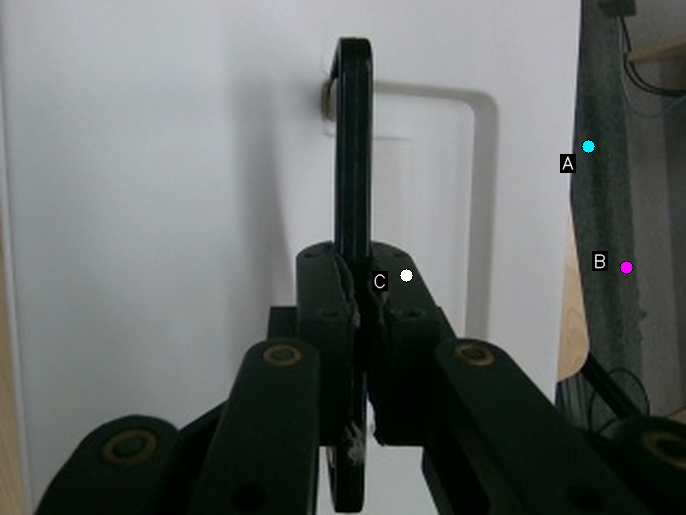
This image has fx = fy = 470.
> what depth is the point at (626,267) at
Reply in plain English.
The point at (626,267) sits about 136 cm away.
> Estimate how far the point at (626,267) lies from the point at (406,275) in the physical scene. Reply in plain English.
Straight line: 149 cm.
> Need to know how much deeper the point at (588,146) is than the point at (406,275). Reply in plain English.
The point at (588,146) sits 117 cm further back.
